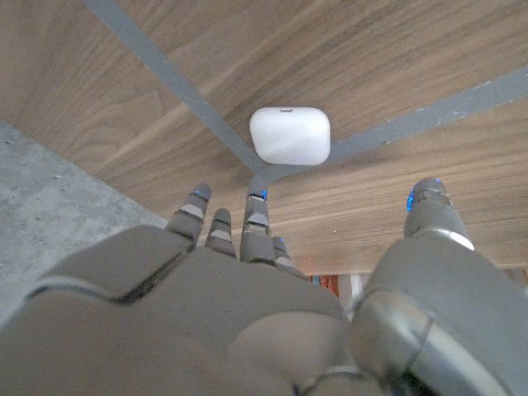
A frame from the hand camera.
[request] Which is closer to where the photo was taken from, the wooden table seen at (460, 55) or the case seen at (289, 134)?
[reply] wooden table
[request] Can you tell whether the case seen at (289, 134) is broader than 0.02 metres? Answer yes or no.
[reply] yes
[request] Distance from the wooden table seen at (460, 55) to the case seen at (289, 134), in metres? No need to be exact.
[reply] 0.10
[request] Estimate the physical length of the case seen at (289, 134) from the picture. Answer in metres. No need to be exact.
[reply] 0.06
